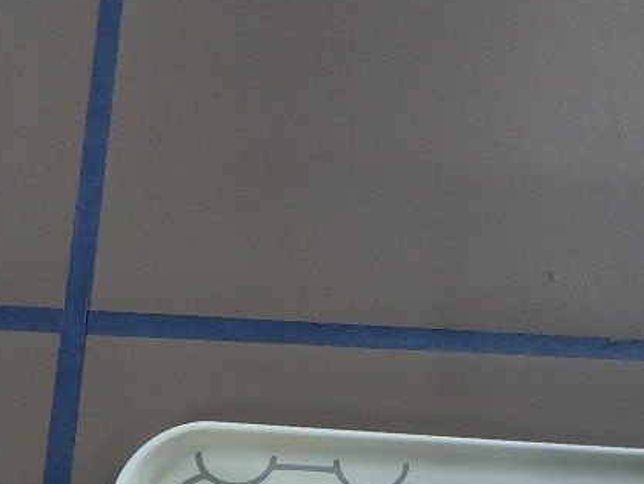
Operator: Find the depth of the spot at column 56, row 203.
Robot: About 12.0 inches
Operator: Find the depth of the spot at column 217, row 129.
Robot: About 12.8 inches
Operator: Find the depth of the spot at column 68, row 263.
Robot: About 11.7 inches
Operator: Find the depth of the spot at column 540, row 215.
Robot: About 13.2 inches
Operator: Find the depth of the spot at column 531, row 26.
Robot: About 14.4 inches
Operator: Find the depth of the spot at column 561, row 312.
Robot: About 12.6 inches
